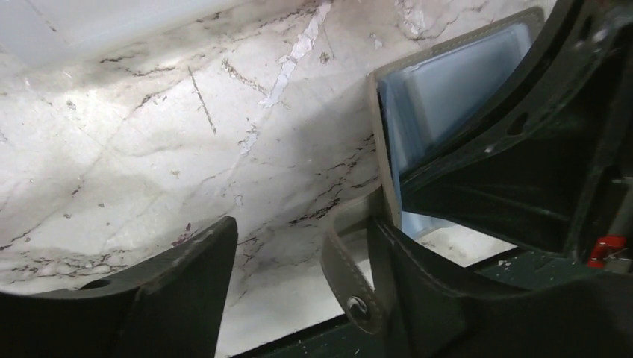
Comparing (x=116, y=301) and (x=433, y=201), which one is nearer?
(x=116, y=301)

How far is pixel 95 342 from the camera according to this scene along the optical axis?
55 millimetres

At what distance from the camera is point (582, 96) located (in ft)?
0.313

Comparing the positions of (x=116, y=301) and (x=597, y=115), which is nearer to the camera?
(x=116, y=301)

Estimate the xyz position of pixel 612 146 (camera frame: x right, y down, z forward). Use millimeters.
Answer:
(89, -11, 97)

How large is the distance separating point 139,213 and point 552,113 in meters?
0.173

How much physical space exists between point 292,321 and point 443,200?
110mm

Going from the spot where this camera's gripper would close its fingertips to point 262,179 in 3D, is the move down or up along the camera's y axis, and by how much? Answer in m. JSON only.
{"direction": "up", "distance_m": 0.021}

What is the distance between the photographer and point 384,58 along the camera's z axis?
174 millimetres

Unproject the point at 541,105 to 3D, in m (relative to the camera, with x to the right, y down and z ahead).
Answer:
(0.071, -0.025, 0.102)

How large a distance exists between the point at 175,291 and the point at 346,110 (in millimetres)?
124

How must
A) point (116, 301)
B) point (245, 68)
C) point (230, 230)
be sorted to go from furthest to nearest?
point (245, 68), point (230, 230), point (116, 301)

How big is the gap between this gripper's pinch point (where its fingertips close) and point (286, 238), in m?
0.033

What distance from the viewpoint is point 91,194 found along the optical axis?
148 mm

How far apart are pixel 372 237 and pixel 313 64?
9.1 cm

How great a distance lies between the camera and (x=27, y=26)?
0.100 meters

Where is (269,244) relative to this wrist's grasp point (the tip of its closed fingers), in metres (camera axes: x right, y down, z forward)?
(-0.020, 0.015, 0.026)

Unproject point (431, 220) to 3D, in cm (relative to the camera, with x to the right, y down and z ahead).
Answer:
(6.6, 2.2, 18.9)

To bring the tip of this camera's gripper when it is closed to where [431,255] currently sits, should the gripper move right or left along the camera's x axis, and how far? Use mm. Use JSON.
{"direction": "right", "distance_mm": 41}

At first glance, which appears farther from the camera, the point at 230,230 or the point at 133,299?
the point at 230,230

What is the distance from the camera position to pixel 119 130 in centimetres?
14.6

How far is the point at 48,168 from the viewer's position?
142 mm

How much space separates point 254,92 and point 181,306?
0.351 ft

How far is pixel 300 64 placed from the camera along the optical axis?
0.162m

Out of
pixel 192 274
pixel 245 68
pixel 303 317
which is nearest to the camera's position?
pixel 192 274

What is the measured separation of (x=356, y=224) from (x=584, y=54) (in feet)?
0.337

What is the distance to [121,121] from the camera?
0.146 meters
